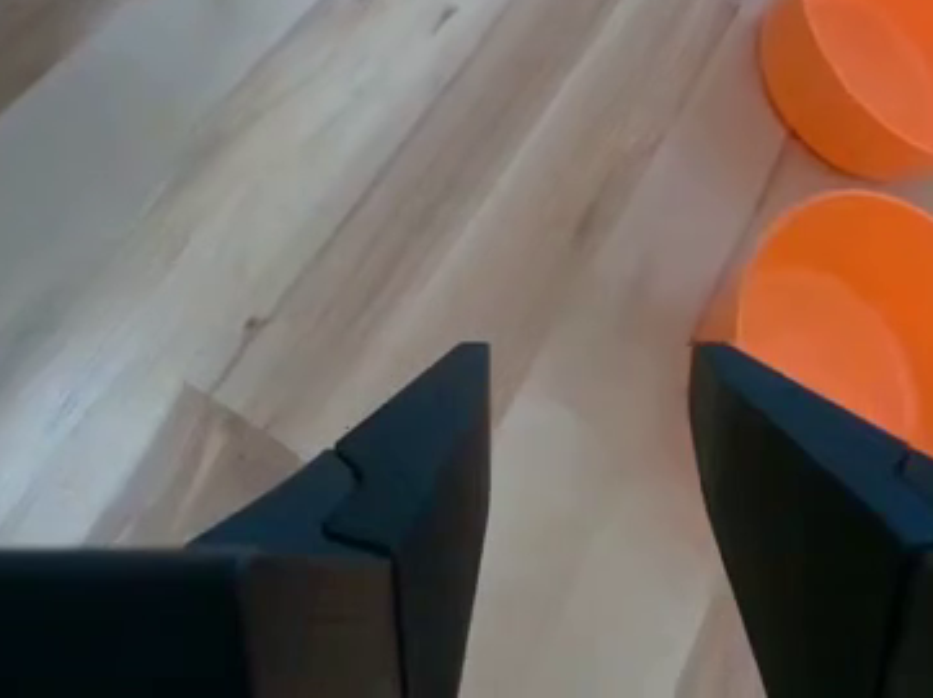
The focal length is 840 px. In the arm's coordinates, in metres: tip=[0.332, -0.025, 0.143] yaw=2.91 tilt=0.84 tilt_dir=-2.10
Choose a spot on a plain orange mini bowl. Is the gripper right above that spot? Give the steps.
Plain orange mini bowl: at (903, 50)
Going straight down, the gripper lands at: (395, 525)
Error right in the picture ≈ 0.218 m
Error up in the picture ≈ 0.211 m
Picture right, in the arm's axes = (cos(yaw), sin(yaw)) = (cos(2.91), sin(2.91)) = (-0.973, 0.230)
Picture up, in the arm's axes = (-sin(yaw), cos(yaw)) = (-0.230, -0.973)
Move = error right * picture right + error up * picture up = 0.218 * (-0.973, 0.230) + 0.211 * (-0.230, -0.973) = (-0.261, -0.155) m
New position = tip + move = (0.332, -0.025) + (-0.261, -0.155) = (0.071, -0.180) m
Distance to move = sqrt((-0.261)^2 + (-0.155)^2) = 0.304 m
Lined up (within 0.02 m)? 0.304 >= 0.02, so no
